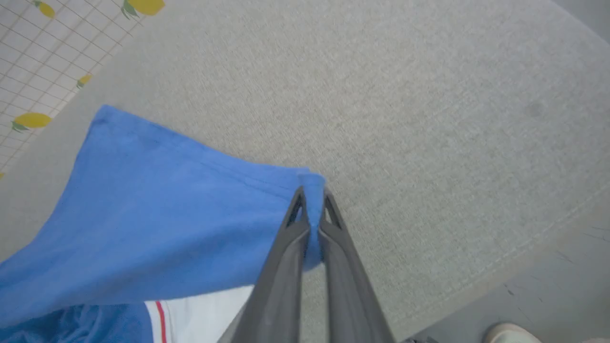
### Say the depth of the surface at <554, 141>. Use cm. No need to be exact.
14cm.

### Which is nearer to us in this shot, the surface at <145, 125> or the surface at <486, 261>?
The surface at <486, 261>.

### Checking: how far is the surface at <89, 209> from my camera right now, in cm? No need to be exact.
23cm.

